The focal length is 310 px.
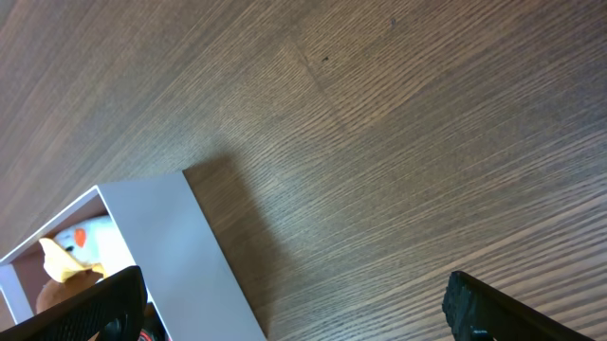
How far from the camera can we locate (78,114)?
362 millimetres

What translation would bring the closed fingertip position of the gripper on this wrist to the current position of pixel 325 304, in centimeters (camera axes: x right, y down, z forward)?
(2.2, 8.5, 17.8)

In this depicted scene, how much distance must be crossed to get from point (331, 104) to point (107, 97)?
25.8 centimetres

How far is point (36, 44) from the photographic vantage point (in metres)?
0.37

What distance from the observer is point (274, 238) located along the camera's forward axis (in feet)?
0.93

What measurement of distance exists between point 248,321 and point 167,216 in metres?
0.12

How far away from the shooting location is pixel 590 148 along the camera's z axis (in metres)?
0.19

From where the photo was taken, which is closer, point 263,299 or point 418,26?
point 418,26

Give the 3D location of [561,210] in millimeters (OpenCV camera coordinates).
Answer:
(174, 28, 203)

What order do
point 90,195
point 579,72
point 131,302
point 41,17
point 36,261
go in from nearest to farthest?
point 131,302, point 579,72, point 90,195, point 36,261, point 41,17

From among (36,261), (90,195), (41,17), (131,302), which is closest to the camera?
(131,302)

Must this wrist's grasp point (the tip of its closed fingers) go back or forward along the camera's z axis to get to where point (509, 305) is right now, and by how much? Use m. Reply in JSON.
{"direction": "back", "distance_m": 0.025}

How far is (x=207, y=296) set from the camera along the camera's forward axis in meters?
0.27

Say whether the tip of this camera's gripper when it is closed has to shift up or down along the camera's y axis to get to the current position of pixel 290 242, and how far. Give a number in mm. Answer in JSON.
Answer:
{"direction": "down", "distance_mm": 31}

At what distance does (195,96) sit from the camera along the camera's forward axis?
298 mm

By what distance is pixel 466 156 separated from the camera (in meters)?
0.22

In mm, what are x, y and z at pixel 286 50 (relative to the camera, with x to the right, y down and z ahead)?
(-12, -100, 259)

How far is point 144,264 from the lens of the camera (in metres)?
0.23

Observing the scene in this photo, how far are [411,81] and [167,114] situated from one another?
0.768 feet

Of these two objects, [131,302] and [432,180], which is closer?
[131,302]

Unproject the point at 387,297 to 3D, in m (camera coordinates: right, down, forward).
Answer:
(0.071, 0.106, 0.252)

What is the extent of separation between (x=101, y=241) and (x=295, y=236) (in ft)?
0.59

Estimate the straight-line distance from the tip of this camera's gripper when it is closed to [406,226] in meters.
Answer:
0.17

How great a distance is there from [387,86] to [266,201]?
14.2cm

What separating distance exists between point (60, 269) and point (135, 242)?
0.356 ft

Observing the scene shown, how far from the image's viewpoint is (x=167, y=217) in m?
0.27

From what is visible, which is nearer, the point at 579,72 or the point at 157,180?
the point at 579,72
